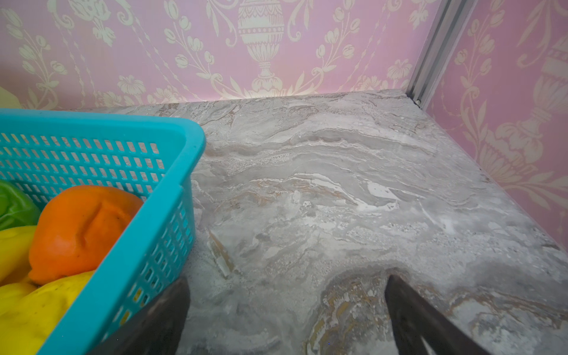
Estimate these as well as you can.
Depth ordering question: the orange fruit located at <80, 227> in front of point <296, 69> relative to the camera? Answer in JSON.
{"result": true}
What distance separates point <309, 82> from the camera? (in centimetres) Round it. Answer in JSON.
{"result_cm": 42}
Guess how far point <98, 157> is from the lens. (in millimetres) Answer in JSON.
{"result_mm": 183}
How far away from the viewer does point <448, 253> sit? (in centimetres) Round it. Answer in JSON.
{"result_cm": 19}
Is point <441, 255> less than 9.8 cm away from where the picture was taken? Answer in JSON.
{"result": false}
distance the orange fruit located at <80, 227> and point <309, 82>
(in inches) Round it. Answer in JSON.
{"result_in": 16}
